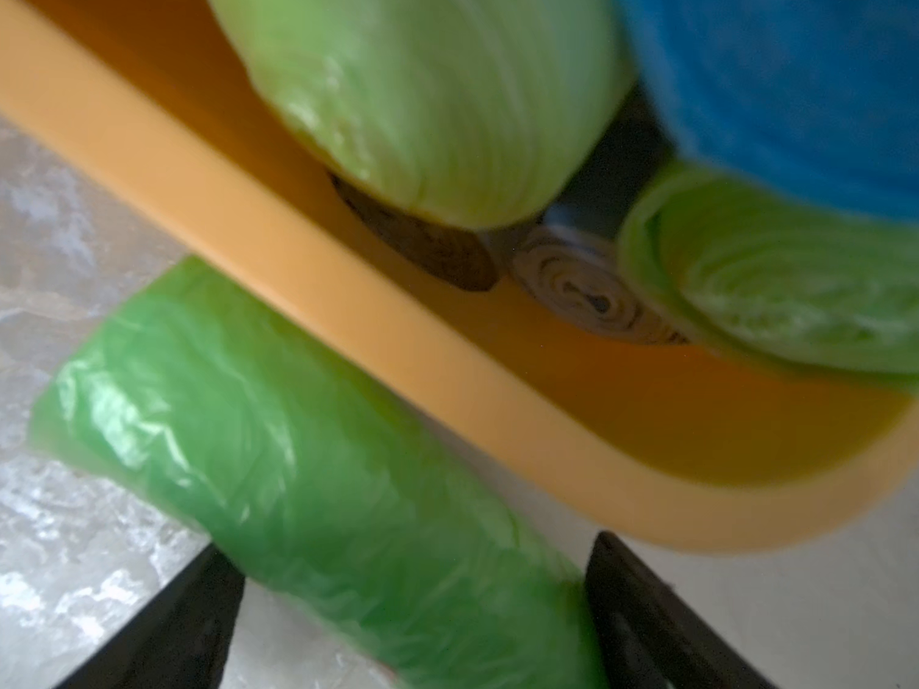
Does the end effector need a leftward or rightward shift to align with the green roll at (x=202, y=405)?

left

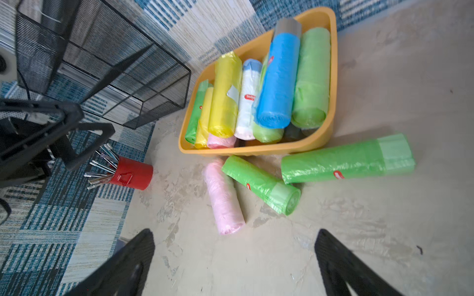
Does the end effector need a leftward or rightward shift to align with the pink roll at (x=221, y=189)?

left

